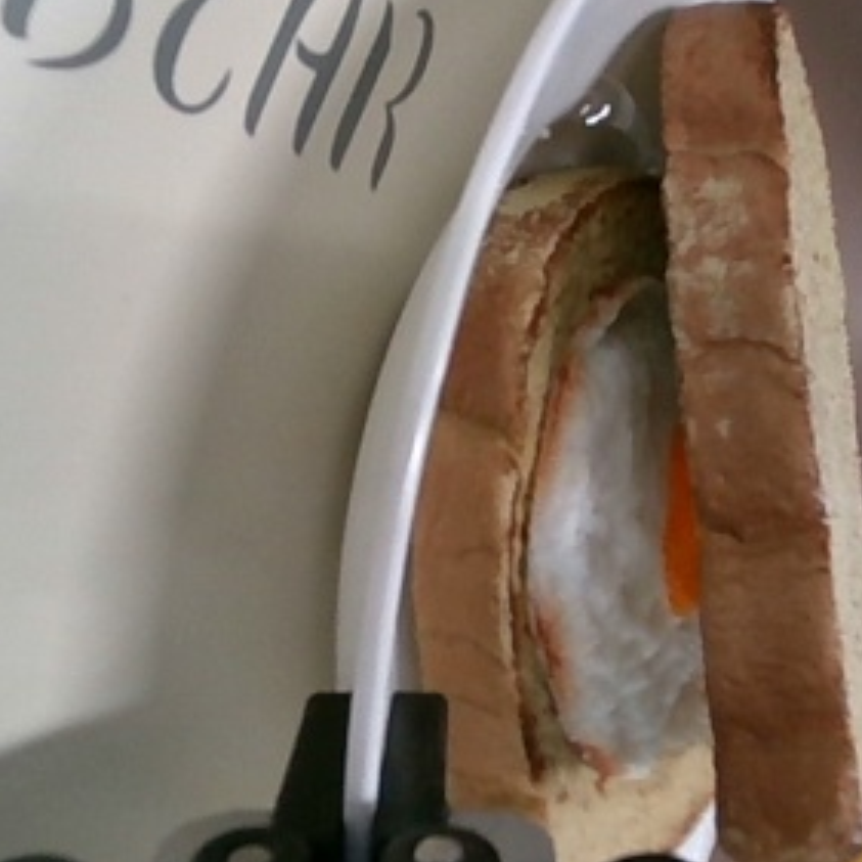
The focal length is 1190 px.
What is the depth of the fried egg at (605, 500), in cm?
20.4
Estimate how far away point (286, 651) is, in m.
0.18
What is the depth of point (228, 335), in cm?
15.5
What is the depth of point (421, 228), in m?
0.20
